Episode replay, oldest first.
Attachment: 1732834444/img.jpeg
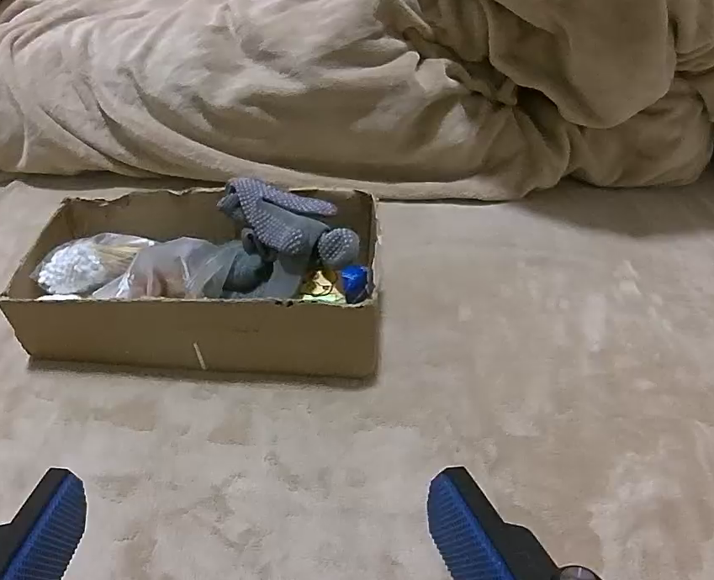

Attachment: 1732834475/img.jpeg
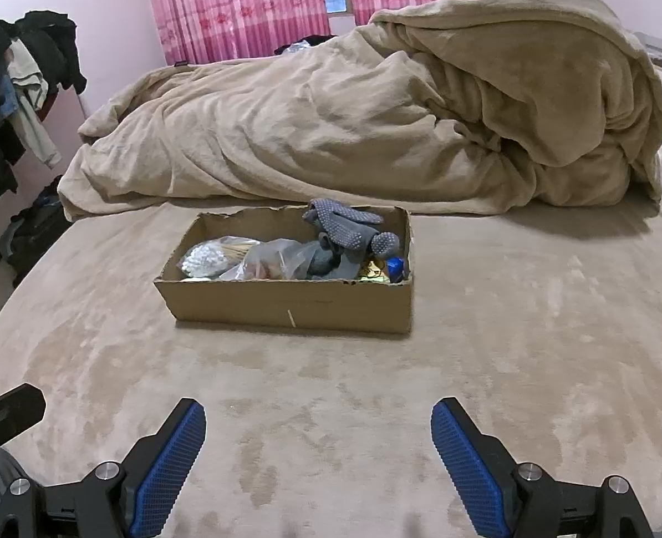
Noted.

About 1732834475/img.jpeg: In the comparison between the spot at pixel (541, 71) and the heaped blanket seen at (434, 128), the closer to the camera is the spot at pixel (541, 71).
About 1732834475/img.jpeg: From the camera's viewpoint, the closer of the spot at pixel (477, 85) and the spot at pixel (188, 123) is the spot at pixel (477, 85).
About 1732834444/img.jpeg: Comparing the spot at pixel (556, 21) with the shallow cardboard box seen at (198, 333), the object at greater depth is the spot at pixel (556, 21).
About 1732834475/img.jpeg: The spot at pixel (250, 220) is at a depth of 40 centimetres.
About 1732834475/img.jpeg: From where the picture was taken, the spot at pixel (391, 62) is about 44 centimetres away.
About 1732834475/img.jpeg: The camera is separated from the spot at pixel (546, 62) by 29 centimetres.
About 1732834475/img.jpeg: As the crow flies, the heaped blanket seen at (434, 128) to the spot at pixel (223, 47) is 263 centimetres.
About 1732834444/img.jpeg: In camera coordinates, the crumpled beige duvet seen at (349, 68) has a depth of 44 centimetres.
